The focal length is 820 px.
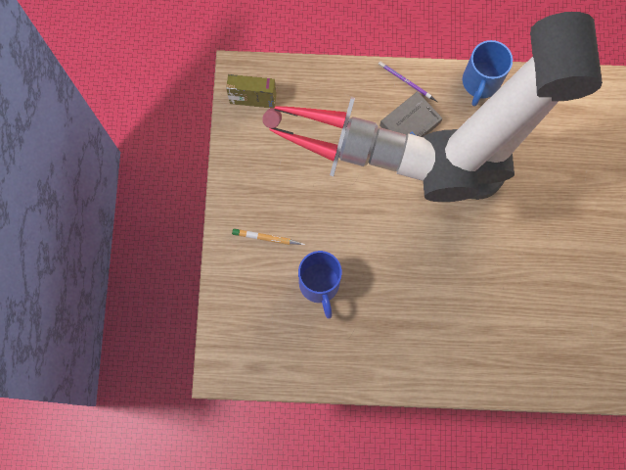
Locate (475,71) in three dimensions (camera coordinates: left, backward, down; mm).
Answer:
(-287, -1447, -287)

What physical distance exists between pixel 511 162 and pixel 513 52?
1009 millimetres

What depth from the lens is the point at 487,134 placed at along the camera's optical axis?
110.1 centimetres

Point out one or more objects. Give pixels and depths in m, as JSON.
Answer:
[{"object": "box", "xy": [413, 117], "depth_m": 1.489}, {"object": "mug", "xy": [320, 278], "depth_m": 1.442}]

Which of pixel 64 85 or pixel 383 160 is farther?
pixel 64 85

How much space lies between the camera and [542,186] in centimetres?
148.7

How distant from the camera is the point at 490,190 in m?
1.449

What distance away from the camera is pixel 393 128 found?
58.42 inches

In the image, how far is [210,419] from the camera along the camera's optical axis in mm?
2031

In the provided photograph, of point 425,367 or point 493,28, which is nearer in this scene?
point 425,367

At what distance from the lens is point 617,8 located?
90.29 inches

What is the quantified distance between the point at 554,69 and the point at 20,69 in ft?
3.034

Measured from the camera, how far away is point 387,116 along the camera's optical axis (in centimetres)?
148.9

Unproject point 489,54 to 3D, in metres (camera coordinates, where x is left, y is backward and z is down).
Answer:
(-0.324, -1.503, -0.331)

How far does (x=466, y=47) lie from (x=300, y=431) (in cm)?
112.5

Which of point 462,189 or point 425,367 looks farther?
point 425,367

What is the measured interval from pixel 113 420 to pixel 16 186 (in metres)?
0.801

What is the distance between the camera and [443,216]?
147.4cm
